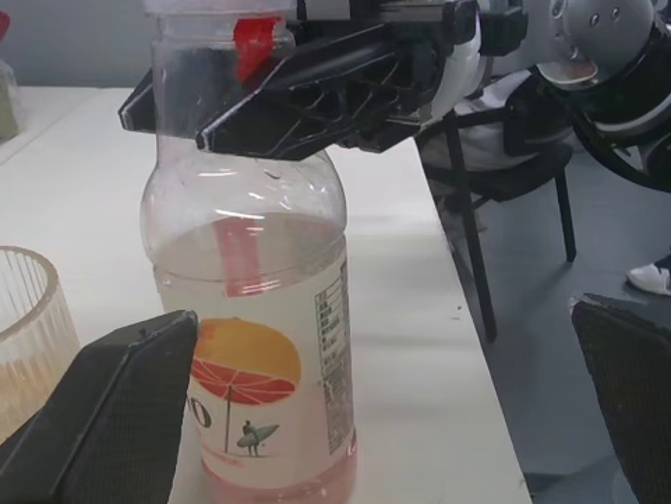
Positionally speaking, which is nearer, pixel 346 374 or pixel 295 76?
pixel 295 76

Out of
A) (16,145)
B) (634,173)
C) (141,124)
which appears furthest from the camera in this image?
(16,145)

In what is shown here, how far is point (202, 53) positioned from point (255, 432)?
11.4 cm

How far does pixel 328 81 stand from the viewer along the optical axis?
141mm

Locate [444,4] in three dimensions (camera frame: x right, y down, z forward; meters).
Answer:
(0.031, -0.070, 0.158)

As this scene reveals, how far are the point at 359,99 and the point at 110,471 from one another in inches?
4.64

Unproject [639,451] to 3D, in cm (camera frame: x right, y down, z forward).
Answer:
(4.5, 2.9, 7.9)

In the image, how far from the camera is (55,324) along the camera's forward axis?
18.6 cm

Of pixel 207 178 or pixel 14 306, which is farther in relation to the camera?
pixel 14 306

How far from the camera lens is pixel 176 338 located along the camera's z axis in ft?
0.293

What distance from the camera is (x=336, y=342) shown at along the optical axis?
17.7 cm

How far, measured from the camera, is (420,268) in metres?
0.361

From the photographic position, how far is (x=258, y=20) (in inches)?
5.30

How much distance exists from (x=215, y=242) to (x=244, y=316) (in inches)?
0.91

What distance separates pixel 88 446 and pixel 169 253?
100 millimetres

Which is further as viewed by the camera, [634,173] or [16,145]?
[16,145]

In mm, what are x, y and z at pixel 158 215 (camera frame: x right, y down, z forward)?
(-50, -10, 154)

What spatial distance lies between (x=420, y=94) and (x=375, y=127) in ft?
0.057

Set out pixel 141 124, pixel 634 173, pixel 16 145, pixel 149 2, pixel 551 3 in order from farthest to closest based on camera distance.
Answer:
1. pixel 16 145
2. pixel 634 173
3. pixel 551 3
4. pixel 141 124
5. pixel 149 2

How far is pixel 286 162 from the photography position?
14.8 centimetres

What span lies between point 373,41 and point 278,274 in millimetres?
70

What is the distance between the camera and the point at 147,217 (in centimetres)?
15.9

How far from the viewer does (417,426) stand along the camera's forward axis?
247 mm
